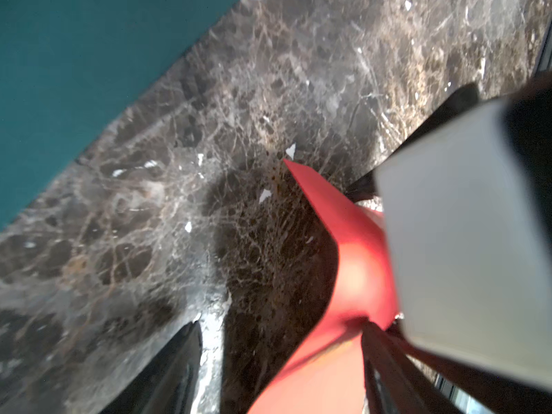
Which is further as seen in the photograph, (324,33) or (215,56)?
(324,33)

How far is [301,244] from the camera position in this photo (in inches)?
5.48

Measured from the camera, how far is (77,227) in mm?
86

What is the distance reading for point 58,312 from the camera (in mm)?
85

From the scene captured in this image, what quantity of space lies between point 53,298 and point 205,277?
54 millimetres

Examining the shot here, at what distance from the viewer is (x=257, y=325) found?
5.05 inches

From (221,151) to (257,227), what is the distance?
0.134 feet

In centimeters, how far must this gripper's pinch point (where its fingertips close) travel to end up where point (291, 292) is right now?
4.2

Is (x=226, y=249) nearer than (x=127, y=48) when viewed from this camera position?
No

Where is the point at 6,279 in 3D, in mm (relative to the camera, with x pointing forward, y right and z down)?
(78, -90, 23)

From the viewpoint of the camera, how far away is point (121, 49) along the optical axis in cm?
8.7

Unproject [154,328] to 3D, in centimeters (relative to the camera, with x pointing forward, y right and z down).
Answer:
(10.2, -5.3, 5.0)

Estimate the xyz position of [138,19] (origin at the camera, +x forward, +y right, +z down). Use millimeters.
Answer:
(89, -54, -69)

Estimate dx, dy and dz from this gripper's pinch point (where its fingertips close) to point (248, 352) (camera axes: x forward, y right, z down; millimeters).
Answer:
(31, -15, 25)

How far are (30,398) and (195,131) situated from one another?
0.361 feet

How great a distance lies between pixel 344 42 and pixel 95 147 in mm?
145

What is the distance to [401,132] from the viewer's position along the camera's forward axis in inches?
7.04

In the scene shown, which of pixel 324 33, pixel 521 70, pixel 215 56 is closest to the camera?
pixel 215 56

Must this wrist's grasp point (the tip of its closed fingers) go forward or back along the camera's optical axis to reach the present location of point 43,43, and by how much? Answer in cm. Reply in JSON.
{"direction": "back", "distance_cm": 2.0}

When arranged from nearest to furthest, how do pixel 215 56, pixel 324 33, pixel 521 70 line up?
pixel 215 56 < pixel 324 33 < pixel 521 70

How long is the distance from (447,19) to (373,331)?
254 mm

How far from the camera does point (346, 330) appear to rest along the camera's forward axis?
0.313 feet

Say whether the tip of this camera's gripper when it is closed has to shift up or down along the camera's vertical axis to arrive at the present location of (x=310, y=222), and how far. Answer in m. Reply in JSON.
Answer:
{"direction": "up", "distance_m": 0.040}

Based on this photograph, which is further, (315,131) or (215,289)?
(315,131)

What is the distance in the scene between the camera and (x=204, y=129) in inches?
4.15

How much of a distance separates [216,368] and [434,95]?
0.248m

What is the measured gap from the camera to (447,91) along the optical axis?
208 mm
